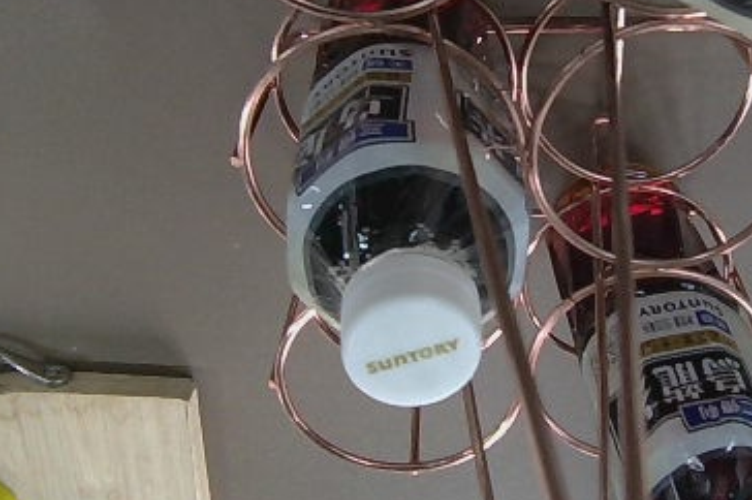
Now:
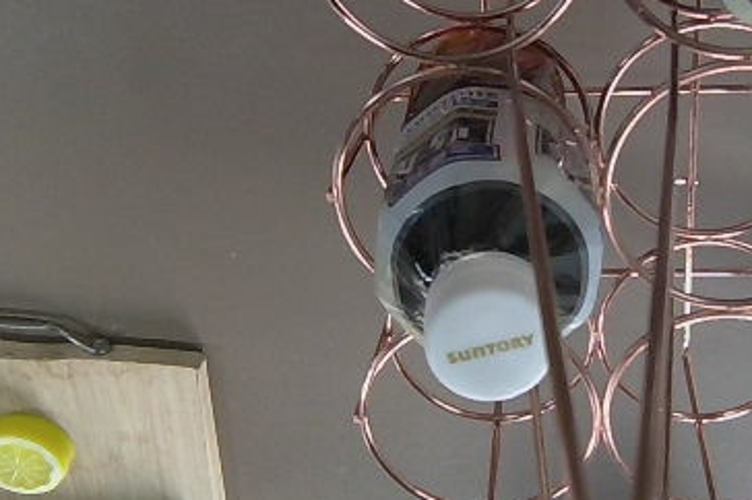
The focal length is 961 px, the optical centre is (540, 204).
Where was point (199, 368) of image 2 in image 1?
[188, 399]
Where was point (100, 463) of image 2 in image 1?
out of view
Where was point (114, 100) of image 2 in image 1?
[74, 29]
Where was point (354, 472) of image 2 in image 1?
out of view
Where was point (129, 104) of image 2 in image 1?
[94, 34]
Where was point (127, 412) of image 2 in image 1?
[92, 461]
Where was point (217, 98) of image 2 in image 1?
[218, 23]
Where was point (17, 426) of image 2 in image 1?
out of view
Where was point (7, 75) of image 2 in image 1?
out of view
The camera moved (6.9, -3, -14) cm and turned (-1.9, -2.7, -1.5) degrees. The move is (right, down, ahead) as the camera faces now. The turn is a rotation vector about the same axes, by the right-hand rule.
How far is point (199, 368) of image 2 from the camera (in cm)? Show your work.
In image 1: (188, 399)
Lens distortion: small
Corrected for the turn = (188, 399) rotated by (1.9, 2.7, 1.5) degrees = (236, 355)
Shift in x = 236 - 199 = 37 px
Pixels from centre = 236 - 540 = -304 px
Depth = (focal length · move right - pixels from centre · move ahead) / shift = (961 · 6.9 - (-304) · (-14)) / 37 = (6630.9 - 4256) / 37 = 2374.9 / 37 = 64.2 cm
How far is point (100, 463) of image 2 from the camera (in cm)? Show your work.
In image 1: out of view, so can't triangulate
Depth by eye ≈ 68.2 cm
